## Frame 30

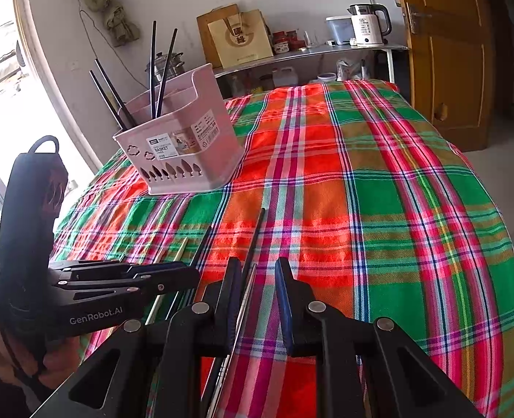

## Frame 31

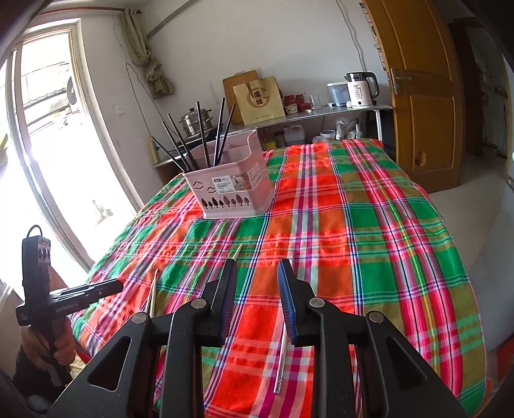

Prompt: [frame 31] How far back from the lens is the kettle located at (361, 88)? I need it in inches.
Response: 34.8

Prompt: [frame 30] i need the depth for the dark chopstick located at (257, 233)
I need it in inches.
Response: 8.0

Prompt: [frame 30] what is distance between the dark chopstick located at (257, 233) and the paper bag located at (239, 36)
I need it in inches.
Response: 51.0

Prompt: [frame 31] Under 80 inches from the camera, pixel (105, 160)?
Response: Yes

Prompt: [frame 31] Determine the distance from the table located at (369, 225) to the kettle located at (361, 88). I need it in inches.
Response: 43.6

